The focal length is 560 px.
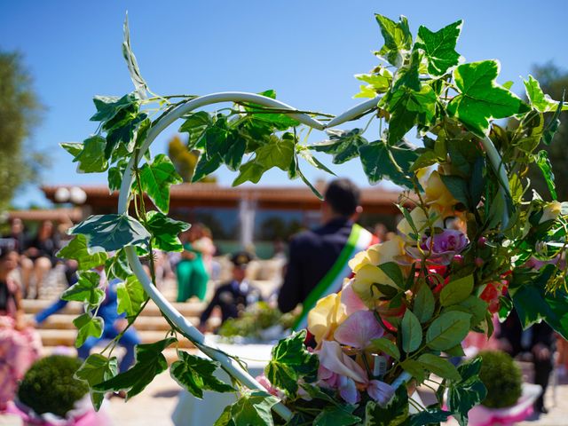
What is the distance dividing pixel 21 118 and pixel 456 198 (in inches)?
1034

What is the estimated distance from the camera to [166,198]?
3.45ft

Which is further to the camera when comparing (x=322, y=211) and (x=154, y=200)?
(x=322, y=211)

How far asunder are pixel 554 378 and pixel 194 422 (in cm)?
510

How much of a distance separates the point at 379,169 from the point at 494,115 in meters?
0.20

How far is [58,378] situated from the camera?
313 centimetres

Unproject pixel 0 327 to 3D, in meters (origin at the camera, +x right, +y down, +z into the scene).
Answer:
(-2.47, 0.99, 4.88)

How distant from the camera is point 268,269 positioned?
674 inches

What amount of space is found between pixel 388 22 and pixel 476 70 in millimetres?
151

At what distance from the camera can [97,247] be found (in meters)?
0.76

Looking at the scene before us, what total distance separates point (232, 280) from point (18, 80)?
70.7 feet

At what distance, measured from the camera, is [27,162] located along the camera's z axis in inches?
971

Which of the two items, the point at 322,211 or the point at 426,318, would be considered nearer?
the point at 426,318

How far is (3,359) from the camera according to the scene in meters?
4.55

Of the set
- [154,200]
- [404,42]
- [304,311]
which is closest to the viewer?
[404,42]

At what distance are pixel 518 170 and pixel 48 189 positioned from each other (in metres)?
22.7

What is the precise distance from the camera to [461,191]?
3.14ft

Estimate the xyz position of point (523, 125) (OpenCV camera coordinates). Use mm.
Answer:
(418, -153, 979)

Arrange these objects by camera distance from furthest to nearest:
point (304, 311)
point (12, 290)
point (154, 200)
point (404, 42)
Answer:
point (12, 290)
point (304, 311)
point (154, 200)
point (404, 42)

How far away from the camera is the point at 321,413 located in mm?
873

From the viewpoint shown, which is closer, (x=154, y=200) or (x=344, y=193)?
(x=154, y=200)

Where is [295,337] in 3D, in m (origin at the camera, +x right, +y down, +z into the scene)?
(0.02, 0.21, 0.92)

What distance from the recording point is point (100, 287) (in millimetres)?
1077
